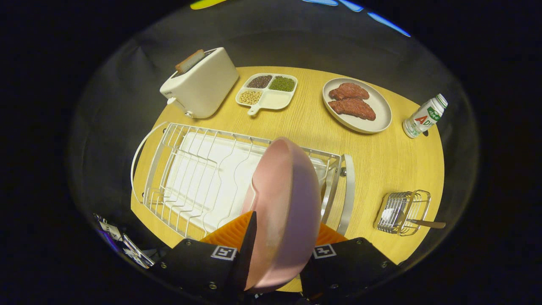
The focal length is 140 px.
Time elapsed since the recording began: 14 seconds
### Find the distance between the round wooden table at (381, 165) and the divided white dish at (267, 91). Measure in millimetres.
about 353 mm

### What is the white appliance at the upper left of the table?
It is a toaster.

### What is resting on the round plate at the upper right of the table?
Reddish-brown pieces of what looks like meat.

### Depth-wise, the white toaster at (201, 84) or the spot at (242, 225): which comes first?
the spot at (242, 225)

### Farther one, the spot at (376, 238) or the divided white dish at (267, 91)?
the divided white dish at (267, 91)

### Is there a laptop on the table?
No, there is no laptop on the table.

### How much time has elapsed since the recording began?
14 seconds have elapsed since the recording began.

